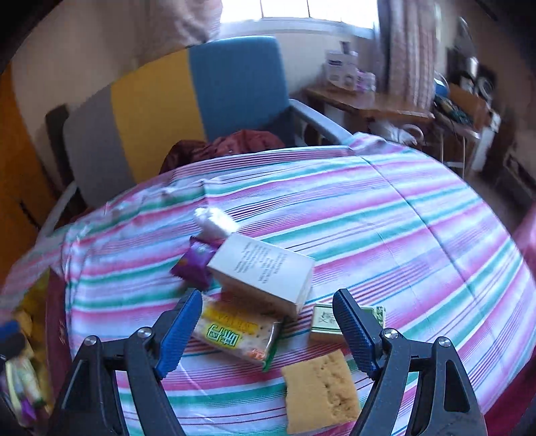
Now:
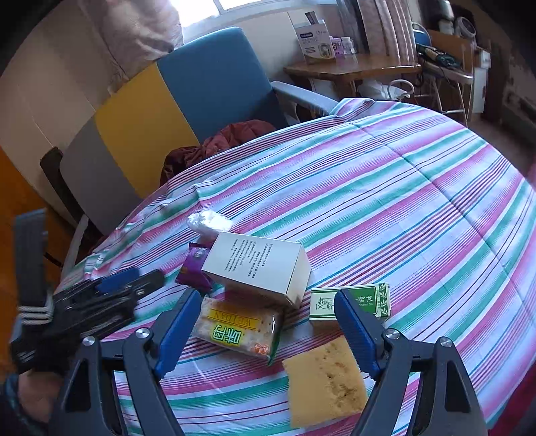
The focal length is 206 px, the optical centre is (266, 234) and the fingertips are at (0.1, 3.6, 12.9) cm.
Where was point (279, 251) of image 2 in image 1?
[293, 262]
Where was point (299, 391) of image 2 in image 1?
[297, 398]
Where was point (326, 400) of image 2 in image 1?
[323, 408]
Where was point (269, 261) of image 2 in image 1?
[282, 269]
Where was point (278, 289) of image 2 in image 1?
[288, 297]
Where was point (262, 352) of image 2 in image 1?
[259, 358]
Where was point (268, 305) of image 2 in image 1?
[267, 312]
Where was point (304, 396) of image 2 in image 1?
[302, 403]
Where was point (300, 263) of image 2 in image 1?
[309, 277]
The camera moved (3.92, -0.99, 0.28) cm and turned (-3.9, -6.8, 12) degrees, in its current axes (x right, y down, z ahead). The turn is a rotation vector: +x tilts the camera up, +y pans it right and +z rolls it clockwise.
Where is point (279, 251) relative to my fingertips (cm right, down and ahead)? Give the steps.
Match in image 1: (293, 262)
Lens distortion: small
Without the rotation = (293, 262) rotated by (3.9, 6.8, -12) degrees = (322, 240)
Parallax in x = 322 - 279 = 43 px
Pixels from centre = 322 - 266 = 56 px
Depth = (focal length * move right - pixels from centre * move ahead) / parallax = (206 * 3.92 - 56 * 0.28) / 43 = (807.52 - 15.68) / 43 = 791.84 / 43 = 18.4 cm
Right of the camera = (x - centre x) * depth / focal length = (279 - 266) * 18.4 / 206 = 1.2 cm
Down from the camera = (y - centre y) * depth / focal length = (251 - 234) * 18.4 / 206 = 1.5 cm
From the fingertips = (right, down, depth) - fingertips = (1.2, 1.5, 18.4) - (0.1, 3.6, 12.9) = (1.1, -2.1, 5.5) cm
If I closed now, would that point be between the fingertips? no
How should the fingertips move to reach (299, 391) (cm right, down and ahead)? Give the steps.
Match in image 1: (297, 398)
Lens distortion: too large to triangulate
Depth: about 12.3 cm
Right of the camera: about 2.6 cm
Down from the camera: about 12.0 cm
From the fingertips = (right, down, depth) - fingertips = (2.6, 12.0, 12.3) - (0.1, 3.6, 12.9) = (2.5, 8.4, -0.6) cm
If I closed now, would that point be between the fingertips? no
